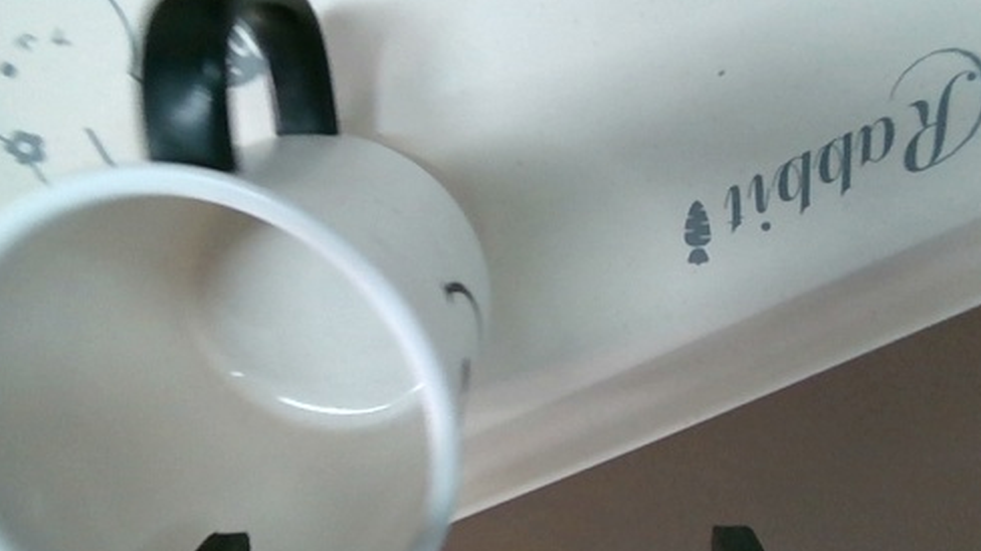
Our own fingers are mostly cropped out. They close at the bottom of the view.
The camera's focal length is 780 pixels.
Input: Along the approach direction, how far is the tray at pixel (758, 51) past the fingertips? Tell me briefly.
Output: It's 1.5 inches.
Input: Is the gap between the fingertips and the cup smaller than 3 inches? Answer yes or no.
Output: no
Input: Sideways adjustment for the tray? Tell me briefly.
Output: About 2.6 inches to the right, I think.
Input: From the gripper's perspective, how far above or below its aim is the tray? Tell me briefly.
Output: A correction of 4.3 inches up.
